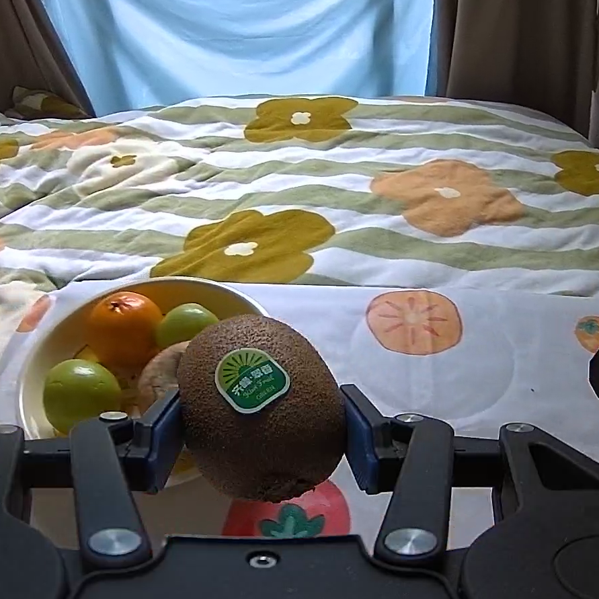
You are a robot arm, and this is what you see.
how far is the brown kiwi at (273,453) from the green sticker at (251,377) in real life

2.1 cm.

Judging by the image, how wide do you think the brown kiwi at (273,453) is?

4.3 cm.

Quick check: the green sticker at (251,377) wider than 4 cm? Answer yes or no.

No.

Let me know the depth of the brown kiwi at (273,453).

12.3 cm.

